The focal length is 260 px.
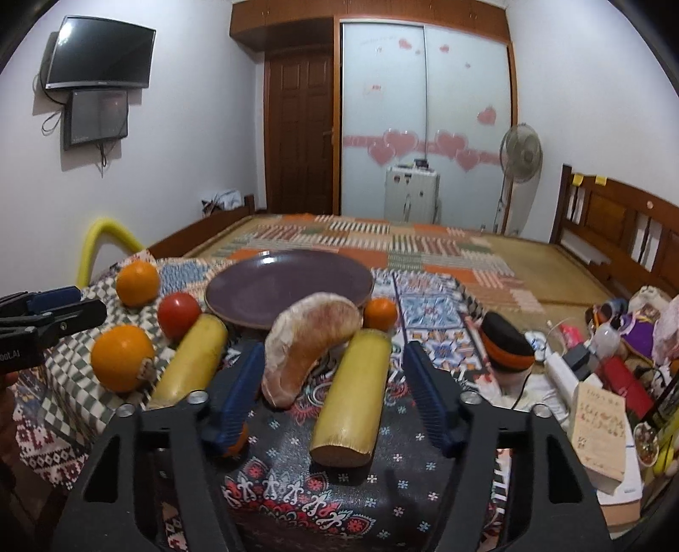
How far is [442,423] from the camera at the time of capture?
0.07 m

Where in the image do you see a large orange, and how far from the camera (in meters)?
(122,358), 0.144 meters

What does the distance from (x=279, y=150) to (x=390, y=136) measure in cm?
131.9

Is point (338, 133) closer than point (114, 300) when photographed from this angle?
No

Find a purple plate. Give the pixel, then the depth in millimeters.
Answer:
(289, 284), 318 millimeters

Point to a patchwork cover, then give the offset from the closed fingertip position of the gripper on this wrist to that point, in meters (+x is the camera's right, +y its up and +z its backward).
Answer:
(382,242), offset (0.206, 0.199, -0.917)

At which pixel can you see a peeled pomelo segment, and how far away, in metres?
(308, 340), 0.189 metres

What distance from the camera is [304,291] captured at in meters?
0.30

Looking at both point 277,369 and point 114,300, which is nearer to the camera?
point 277,369

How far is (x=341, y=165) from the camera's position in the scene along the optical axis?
202.7cm

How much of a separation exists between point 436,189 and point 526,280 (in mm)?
1104

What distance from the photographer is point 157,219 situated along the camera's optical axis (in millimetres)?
1378

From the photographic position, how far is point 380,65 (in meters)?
1.55

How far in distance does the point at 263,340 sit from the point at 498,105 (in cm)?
243.1

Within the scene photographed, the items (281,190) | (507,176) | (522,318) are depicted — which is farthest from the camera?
(281,190)

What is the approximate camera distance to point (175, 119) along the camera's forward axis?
1.31 m

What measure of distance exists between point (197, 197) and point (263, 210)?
3.952 feet

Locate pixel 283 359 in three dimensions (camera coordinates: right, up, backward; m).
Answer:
(-0.033, -0.053, -0.173)

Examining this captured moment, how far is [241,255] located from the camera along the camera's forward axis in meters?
0.93

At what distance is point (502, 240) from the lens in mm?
1168

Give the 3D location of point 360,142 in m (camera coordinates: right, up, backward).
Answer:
(0.231, 1.131, -1.909)

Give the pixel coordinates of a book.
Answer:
(603, 433)

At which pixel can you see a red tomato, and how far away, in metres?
[178, 314], 0.215 metres
